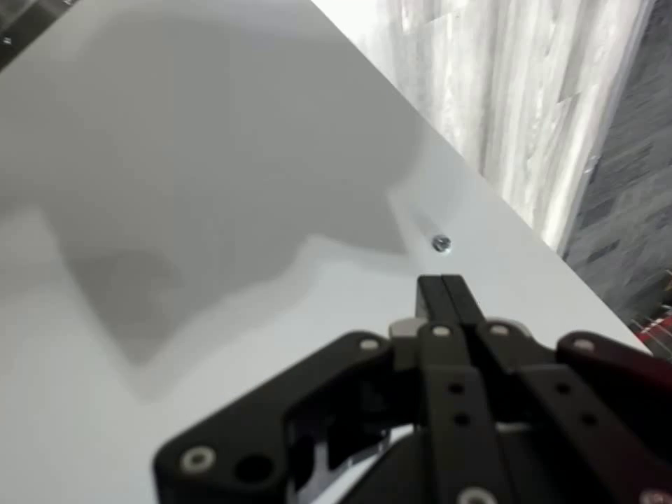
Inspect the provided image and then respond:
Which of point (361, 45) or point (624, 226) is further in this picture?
point (624, 226)

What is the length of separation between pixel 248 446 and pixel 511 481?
43 mm

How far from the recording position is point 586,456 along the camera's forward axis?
7.9 centimetres

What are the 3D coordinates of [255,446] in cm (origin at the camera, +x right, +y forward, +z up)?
(-1.4, 8.9, -3.3)

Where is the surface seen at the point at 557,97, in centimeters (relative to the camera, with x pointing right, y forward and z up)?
(59.1, 136.3, 41.3)

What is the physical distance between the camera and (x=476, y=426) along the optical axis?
8.6cm

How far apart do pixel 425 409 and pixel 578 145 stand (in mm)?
1717

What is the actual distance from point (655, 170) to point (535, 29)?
118.2 centimetres

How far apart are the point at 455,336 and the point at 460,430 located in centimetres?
4.2

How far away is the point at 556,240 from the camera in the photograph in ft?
6.722

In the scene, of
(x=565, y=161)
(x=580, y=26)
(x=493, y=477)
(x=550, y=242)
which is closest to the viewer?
(x=493, y=477)

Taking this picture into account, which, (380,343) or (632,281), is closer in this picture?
(380,343)

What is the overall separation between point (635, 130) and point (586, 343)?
187.7 centimetres

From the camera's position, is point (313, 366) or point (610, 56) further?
point (610, 56)

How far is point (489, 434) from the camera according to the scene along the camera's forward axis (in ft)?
0.278

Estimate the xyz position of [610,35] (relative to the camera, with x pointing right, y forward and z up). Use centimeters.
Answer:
(68.7, 127.8, 54.4)

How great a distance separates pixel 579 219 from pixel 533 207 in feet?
1.255

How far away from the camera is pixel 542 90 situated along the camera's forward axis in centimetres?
131.0

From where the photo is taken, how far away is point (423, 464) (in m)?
0.085

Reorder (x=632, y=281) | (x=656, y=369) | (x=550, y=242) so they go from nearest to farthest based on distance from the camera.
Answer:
(x=656, y=369), (x=550, y=242), (x=632, y=281)

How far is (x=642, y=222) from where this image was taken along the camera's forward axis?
2.352 meters

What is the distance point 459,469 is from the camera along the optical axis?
2.93 inches

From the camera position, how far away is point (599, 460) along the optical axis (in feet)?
0.253
